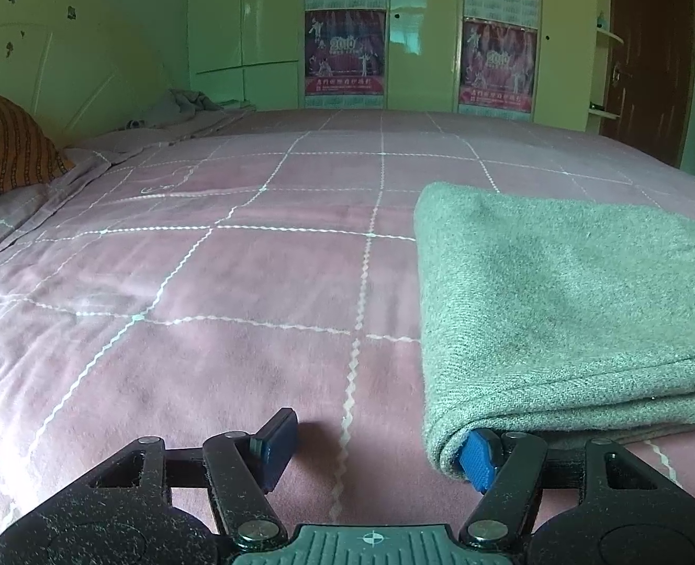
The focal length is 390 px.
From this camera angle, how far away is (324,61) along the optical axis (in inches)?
74.35

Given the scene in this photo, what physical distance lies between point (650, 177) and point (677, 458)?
31.96 inches

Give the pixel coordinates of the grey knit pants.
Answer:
(572,296)

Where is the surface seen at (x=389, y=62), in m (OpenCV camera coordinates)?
(0.207, -1.196, 1.855)

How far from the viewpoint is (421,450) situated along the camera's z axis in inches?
6.11

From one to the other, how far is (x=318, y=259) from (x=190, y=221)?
0.597ft

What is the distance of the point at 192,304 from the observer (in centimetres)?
26.1

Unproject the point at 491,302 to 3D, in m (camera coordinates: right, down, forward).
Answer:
(0.070, 0.009, 0.181)

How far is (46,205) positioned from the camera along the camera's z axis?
0.55 meters

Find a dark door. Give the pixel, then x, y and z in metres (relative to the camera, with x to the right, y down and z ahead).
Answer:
(645,56), at (2.139, -1.773, 1.862)

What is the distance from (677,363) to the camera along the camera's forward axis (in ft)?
0.39

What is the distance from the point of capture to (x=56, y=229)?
0.45m

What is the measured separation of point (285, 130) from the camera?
942mm

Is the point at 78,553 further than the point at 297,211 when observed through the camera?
No

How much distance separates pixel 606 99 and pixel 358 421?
2.98 meters

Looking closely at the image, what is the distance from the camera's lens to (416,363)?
0.679 ft

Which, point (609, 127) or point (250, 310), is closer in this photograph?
point (250, 310)

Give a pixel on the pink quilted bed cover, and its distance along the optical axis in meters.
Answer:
(215, 301), 0.264 meters

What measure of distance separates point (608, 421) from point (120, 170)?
895mm

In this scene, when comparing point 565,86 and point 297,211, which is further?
point 565,86
